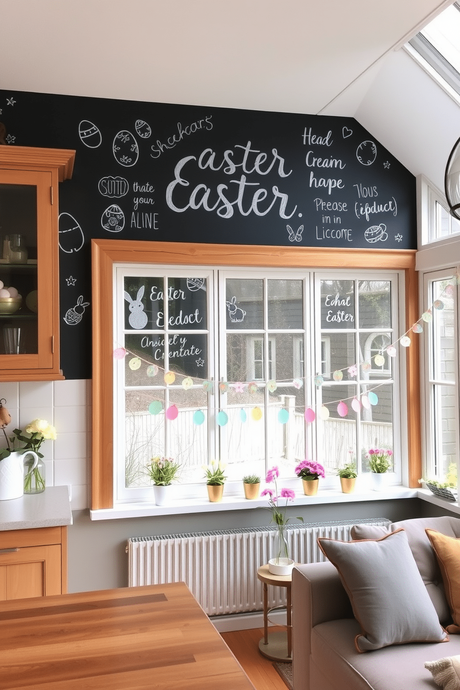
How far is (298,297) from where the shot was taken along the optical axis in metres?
3.72

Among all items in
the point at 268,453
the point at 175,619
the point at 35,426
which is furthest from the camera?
the point at 268,453

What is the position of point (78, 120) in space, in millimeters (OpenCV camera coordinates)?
(-823, -1219, 3283)

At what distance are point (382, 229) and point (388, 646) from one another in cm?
241

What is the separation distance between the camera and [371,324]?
12.6ft

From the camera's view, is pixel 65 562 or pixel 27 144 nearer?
pixel 65 562

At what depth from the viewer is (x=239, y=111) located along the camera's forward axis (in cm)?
354

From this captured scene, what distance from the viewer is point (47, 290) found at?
2.88 m

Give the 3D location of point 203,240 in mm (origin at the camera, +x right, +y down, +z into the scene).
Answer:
(-150, -597, 3465)

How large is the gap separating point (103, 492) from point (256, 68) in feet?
7.74

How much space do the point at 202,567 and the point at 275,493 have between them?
58cm

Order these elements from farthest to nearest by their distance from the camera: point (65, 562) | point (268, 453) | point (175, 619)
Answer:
point (268, 453), point (65, 562), point (175, 619)

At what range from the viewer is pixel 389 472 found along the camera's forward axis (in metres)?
3.84

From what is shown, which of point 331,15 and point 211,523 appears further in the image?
point 211,523

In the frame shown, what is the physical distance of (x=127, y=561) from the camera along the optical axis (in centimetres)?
330

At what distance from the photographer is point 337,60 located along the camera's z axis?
9.92 ft

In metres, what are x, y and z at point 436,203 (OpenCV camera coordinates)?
(1.29, -0.88, 3.77)

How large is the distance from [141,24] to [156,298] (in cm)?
141

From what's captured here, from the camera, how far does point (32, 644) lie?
1163 mm

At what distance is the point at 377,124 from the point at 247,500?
2.36 meters

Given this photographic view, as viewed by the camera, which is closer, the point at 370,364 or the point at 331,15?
the point at 331,15

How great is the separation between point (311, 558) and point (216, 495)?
0.68 m

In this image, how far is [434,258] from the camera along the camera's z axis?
3.62 m
